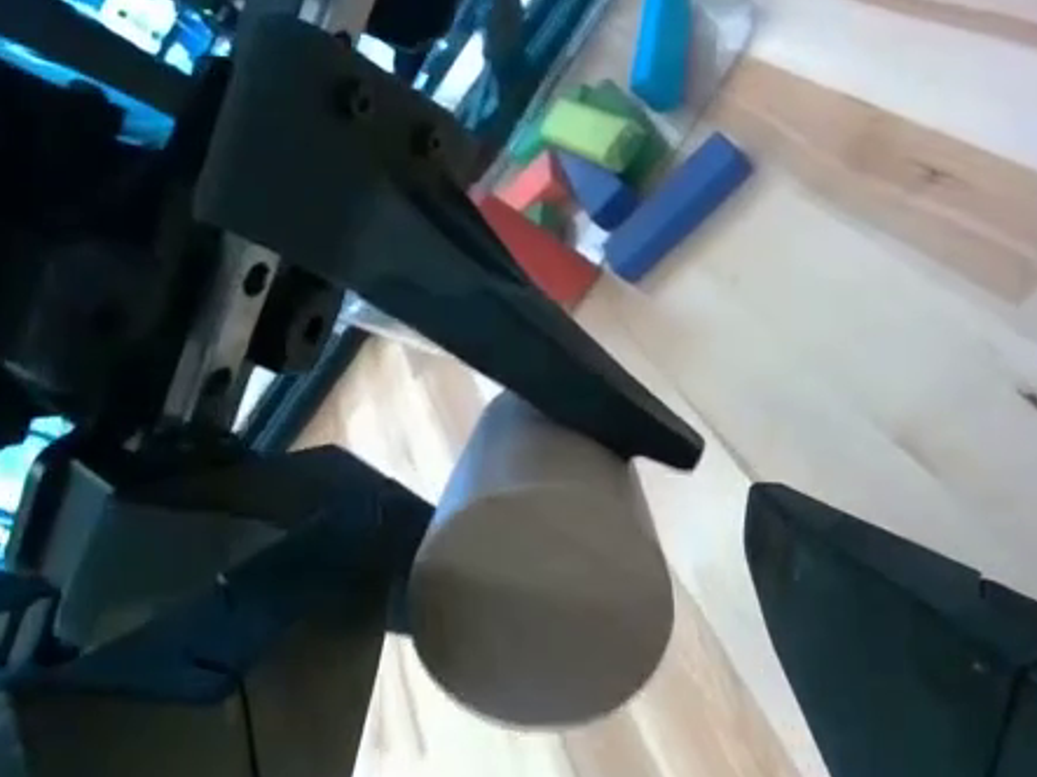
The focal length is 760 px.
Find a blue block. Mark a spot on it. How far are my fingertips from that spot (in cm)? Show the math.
Where the fingertips would meet: at (569, 524), depth ≈ 11.0 cm
Blue block: at (712, 172), depth ≈ 33.4 cm
Ahead = object depth - fingertip depth = 33.4 - 11.0 = 22.4 cm
Right of the fingertips ≈ 8.4 cm
Down from the fingertips ≈ -11.6 cm
Total distance = sqrt(ahead^2 + right^2 + down^2) = sqrt(22.4^2 + 8.4^2 + (-11.6)^2) = 26.6 cm
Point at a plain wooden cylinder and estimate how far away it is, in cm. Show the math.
Pixel: (541, 590)
Edges: (434, 521), (666, 643)
Apparent size = sqrt((666 - 434)^2 + (643 - 521)^2) = 262 px
Real size ≈ 2.9 cm
Depth = focal length * real size / apparent size = 760 * 2.9 / 262 = 8.4 cm
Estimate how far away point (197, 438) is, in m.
0.140
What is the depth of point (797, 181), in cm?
31.1
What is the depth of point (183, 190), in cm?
12.1
